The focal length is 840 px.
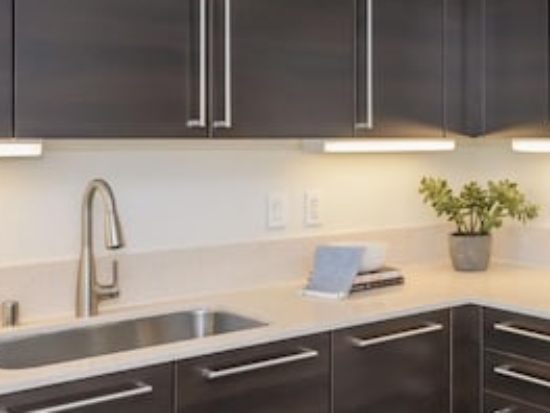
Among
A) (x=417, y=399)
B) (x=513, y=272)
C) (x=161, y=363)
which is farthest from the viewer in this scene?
(x=513, y=272)

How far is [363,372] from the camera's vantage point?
2417 millimetres

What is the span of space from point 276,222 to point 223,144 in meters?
0.33

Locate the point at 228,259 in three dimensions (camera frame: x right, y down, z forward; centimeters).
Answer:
(-15, 17, 283)

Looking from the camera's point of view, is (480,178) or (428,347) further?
(480,178)

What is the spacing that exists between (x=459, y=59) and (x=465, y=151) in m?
0.66

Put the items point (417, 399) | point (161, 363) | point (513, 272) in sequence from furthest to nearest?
point (513, 272), point (417, 399), point (161, 363)

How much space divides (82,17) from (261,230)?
3.36ft

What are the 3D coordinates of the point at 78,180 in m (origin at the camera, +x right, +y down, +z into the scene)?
(-0.56, -0.08, 2.57)

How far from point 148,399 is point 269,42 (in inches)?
40.9

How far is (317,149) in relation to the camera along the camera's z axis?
2862 millimetres

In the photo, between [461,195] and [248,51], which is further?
[461,195]

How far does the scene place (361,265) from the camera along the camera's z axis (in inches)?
107

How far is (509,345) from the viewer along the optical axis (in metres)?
2.51

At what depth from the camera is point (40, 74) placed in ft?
7.02

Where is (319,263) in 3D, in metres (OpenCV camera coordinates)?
(0.15, 0.19, 2.77)

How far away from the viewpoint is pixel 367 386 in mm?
2430

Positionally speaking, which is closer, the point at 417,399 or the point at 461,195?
the point at 417,399

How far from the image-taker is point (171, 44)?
231 centimetres

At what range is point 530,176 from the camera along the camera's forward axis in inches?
127

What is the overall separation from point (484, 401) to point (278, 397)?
0.74 m

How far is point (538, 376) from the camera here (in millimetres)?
2413

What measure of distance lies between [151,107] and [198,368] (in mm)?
688
